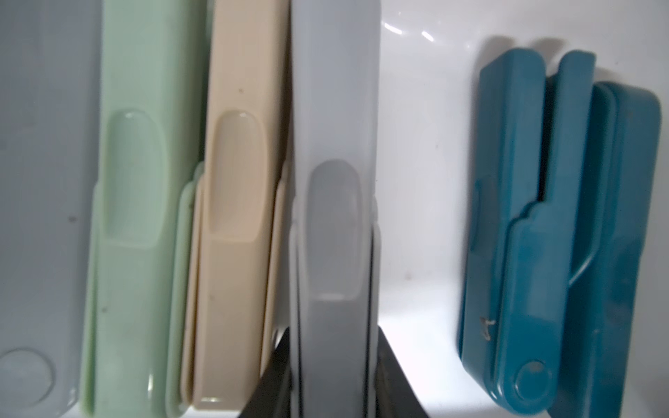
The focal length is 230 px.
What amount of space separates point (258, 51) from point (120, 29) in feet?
0.119

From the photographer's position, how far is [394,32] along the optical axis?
0.333 feet

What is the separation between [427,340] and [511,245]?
0.063 m

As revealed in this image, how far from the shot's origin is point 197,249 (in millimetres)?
70

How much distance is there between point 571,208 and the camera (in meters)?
0.096

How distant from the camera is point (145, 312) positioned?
0.070m

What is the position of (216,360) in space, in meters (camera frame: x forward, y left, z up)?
(0.072, 0.036, -0.044)

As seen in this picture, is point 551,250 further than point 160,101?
Yes

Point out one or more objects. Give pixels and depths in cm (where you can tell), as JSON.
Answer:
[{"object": "storage box", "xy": [420, 182], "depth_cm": 11.2}, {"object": "grey pruning pliers", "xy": [335, 145]}]

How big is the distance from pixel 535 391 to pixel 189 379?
0.440ft

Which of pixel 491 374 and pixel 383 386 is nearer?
pixel 383 386

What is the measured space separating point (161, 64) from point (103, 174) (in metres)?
0.034

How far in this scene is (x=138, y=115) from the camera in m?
0.065

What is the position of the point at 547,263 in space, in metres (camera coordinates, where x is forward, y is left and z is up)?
(0.096, -0.088, -0.022)

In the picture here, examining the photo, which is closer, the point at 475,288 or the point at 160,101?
the point at 160,101

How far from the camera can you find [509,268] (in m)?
0.095

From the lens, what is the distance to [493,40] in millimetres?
108

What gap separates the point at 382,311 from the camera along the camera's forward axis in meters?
0.117
